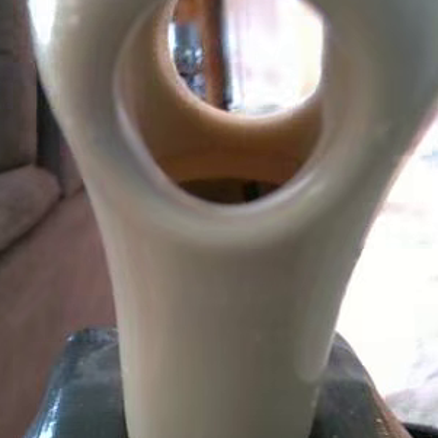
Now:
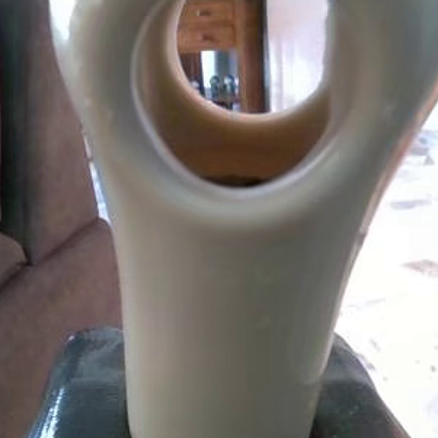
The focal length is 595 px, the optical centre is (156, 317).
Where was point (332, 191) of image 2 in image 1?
on the gripper
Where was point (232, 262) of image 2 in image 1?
moved
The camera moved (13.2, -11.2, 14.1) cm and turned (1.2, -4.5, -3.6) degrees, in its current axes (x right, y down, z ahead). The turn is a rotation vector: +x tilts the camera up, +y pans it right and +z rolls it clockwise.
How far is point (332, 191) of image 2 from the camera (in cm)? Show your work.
Match in image 1: it moves with the camera, so can't triangulate
Depth by eye ≈ 6.2 cm
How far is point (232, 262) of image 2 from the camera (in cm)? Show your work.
Match in image 1: it moved, so can't triangulate
Depth by eye ≈ 6.4 cm
